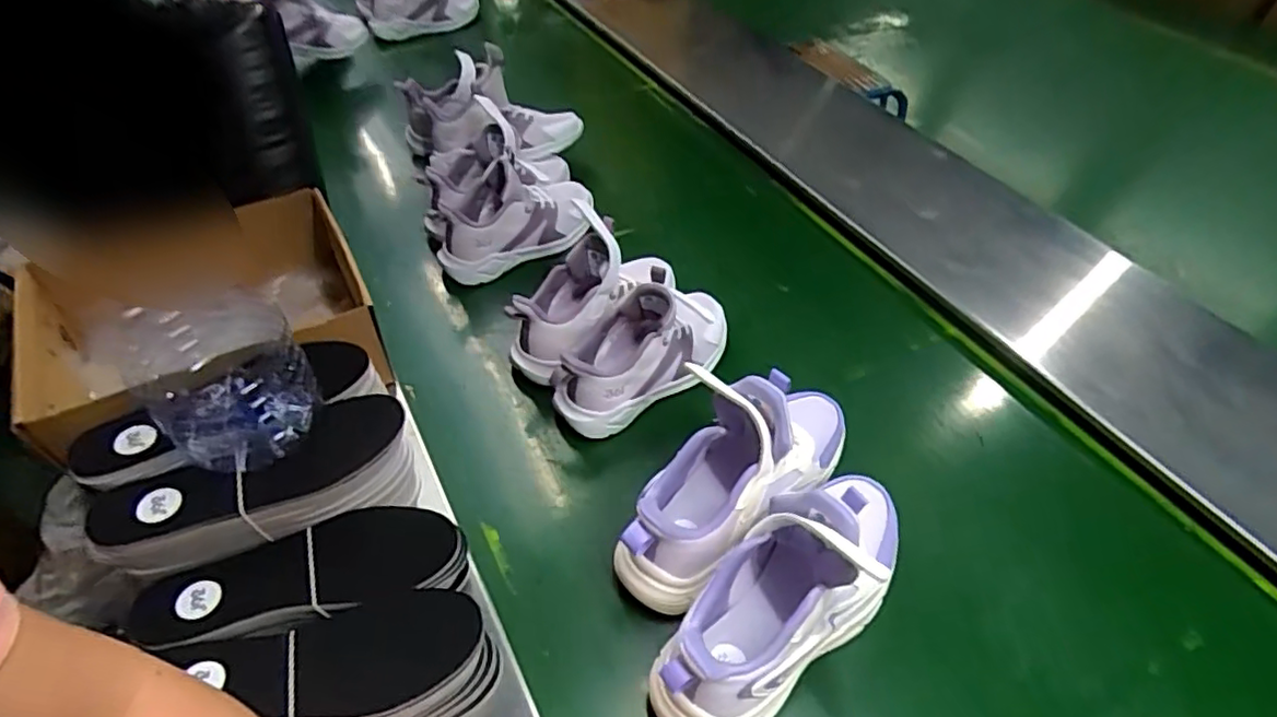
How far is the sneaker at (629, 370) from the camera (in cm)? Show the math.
Opposite edges: (570, 427), (709, 295)
Physical size across the view ≈ 18.3 cm
Apparent size = √((709 − 570)² + (427 − 295)²) = 192 px
Focal length ≈ 680 px
Distance from the camera = focal length × physical size / apparent size = 680 × 18.3 / 192 = 64.8 cm
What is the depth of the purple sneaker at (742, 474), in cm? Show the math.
Opposite edges: (775, 368), (677, 615)
Physical size across the view ≈ 21.2 cm
Apparent size = √((775 − 677)² + (615 − 368)²) = 266 px
Distance from the camera = focal length × physical size / apparent size = 680 × 21.2 / 266 = 54.2 cm
